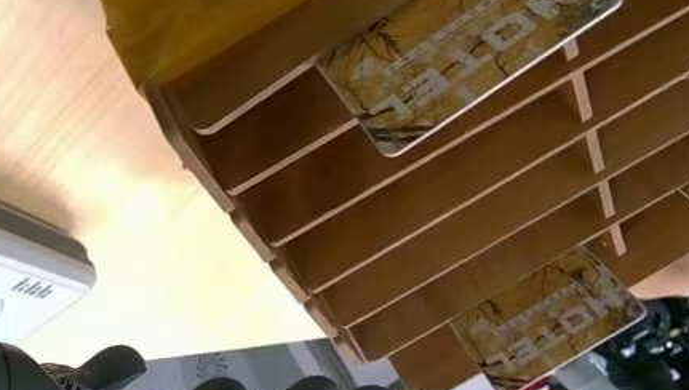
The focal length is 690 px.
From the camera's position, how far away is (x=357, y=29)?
167 millimetres

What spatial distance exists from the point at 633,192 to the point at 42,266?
22.2 centimetres

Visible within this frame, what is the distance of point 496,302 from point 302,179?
0.10m

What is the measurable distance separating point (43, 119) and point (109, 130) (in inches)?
1.21

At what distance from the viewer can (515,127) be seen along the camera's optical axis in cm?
22.6

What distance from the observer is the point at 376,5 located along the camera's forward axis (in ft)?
0.55

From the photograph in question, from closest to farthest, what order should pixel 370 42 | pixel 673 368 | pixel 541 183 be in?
pixel 370 42 → pixel 541 183 → pixel 673 368

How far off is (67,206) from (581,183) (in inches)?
8.03

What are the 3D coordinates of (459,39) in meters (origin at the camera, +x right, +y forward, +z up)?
(0.023, 0.153, 0.033)

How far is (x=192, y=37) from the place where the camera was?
17.4 cm

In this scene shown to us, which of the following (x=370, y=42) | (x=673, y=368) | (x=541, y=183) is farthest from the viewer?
(x=673, y=368)

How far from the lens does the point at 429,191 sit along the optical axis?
0.23m

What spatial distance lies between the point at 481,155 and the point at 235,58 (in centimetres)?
8.9

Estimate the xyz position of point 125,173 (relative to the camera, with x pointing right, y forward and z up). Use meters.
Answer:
(-0.097, 0.294, 0.010)

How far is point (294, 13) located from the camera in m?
0.17

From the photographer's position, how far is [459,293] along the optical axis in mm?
262

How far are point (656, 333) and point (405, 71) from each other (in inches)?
83.43

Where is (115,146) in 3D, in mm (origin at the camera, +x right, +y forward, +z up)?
(-95, 275, 20)

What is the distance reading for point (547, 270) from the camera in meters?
0.26

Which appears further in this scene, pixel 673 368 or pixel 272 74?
pixel 673 368

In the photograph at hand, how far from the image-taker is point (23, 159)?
0.814ft

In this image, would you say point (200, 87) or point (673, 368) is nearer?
point (200, 87)

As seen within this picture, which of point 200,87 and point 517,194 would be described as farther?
point 517,194
